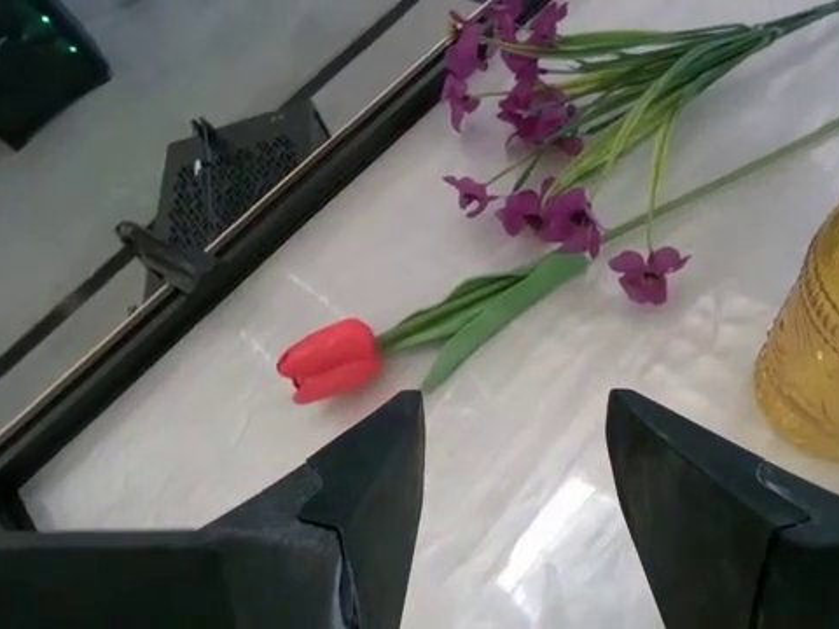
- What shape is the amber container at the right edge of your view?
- It looks rounded, like a cylinder with curved sides.
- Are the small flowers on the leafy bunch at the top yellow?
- No, the small flowers on that bunch are purple.
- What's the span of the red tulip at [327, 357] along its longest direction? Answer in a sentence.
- The real-world length of the red tulip at [327, 357] comes to approximately 4.4 cm.
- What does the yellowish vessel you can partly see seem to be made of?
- Tinted, textured glass
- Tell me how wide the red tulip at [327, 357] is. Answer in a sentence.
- The real-world width of the red tulip at [327, 357] is close to 3.1 cm.
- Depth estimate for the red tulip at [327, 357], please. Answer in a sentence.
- By my estimate, the red tulip at [327, 357] is 26.4 cm from the camera.
